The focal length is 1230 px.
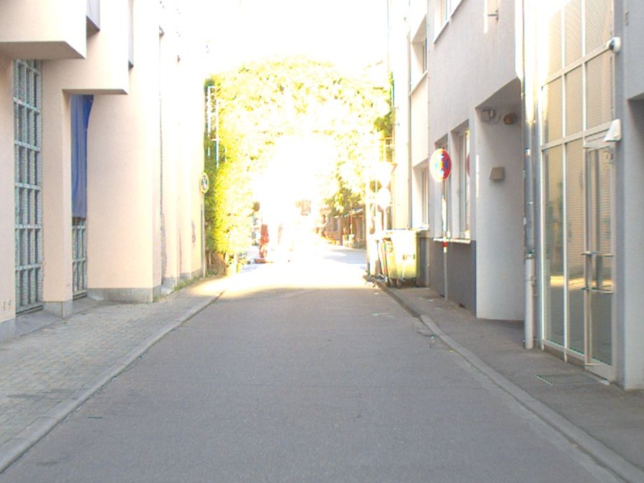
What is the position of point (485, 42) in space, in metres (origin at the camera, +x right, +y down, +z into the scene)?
(2.58, -3.00, 19.38)

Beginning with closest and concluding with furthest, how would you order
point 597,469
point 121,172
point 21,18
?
point 597,469 < point 21,18 < point 121,172

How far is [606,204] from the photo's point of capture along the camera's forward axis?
12699 mm

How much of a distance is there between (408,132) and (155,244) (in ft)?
41.1

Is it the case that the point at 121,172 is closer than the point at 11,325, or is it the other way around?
the point at 11,325

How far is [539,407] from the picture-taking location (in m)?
11.0

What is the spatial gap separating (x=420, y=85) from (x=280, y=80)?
9.71 meters

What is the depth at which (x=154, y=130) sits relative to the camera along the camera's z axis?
24943 mm

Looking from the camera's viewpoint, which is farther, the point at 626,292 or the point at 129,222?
the point at 129,222

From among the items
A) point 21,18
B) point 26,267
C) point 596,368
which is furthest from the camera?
point 26,267

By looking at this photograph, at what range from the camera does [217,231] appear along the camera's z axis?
40028mm

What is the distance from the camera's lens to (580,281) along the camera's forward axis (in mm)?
13940

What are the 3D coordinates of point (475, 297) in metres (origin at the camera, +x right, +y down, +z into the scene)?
(2.59, 0.89, 20.65)

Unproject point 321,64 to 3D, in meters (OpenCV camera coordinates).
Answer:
(-0.02, -5.61, 40.75)

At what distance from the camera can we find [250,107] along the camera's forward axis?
4036cm

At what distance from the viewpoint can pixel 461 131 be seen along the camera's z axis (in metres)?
23.7

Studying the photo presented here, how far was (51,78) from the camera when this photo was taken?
2024cm

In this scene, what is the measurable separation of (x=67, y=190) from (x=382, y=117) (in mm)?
21185

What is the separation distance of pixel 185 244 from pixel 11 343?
18123mm

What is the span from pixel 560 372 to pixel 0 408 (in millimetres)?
5914

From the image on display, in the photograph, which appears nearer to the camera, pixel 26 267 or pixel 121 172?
pixel 26 267

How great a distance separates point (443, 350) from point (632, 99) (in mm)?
5860

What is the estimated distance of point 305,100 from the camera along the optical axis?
40443 mm
